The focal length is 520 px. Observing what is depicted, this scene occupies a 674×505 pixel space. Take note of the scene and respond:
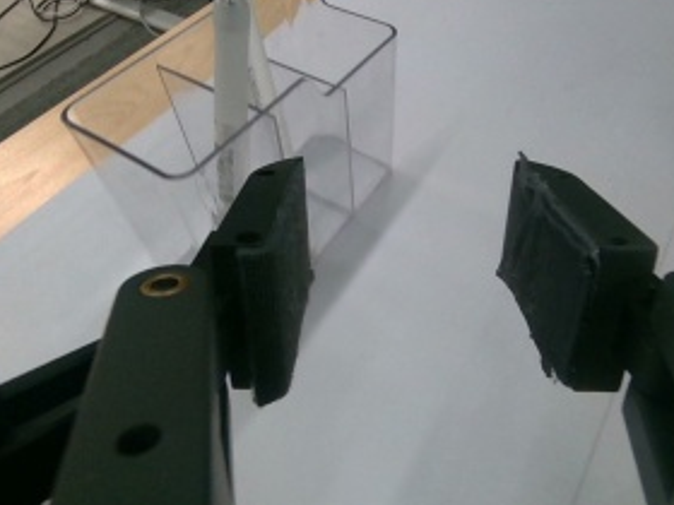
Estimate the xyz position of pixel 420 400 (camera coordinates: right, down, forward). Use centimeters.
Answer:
(3.5, 6.2, 21.6)

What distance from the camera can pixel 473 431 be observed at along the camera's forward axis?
205 mm

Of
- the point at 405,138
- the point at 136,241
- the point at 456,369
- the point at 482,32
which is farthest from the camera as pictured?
the point at 482,32

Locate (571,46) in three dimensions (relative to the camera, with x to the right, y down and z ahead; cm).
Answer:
(16.6, -14.6, 35.7)

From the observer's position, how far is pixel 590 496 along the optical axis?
187mm

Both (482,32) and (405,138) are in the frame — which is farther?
(482,32)

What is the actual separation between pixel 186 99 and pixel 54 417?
0.17 m

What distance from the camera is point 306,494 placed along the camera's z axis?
0.651 ft

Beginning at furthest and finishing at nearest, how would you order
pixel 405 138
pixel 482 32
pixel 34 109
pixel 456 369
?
pixel 34 109, pixel 482 32, pixel 405 138, pixel 456 369

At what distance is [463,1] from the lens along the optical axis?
1.323 feet

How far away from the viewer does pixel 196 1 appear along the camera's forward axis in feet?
5.62

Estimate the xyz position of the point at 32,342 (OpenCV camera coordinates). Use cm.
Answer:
(-14.0, 4.2, 25.0)

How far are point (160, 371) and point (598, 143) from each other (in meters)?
0.30

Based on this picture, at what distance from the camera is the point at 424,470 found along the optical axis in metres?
0.20

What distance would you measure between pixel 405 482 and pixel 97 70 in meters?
1.58

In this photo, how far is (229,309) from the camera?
0.09m

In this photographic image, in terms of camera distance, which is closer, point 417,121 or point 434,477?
point 434,477

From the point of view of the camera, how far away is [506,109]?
32.0 cm

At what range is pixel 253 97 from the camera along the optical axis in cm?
17.2

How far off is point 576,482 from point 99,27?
1819 millimetres

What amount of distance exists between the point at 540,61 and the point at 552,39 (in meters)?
0.03

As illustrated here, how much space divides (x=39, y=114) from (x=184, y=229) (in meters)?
1.44
